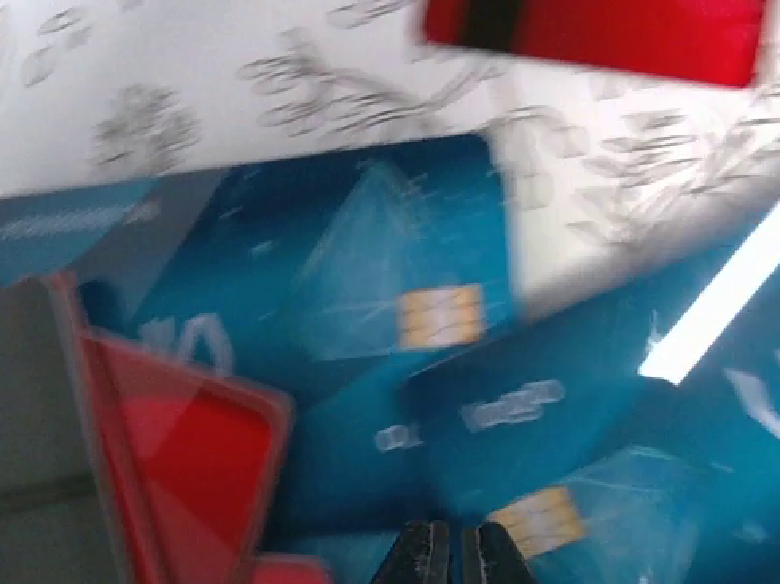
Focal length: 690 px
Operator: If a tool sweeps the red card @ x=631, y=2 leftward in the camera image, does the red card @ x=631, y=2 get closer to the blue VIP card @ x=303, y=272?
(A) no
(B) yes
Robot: B
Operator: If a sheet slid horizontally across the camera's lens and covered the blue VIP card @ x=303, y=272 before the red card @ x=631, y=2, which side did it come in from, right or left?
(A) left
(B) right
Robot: A
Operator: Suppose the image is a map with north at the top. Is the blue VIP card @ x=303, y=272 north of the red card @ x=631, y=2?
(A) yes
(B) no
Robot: B
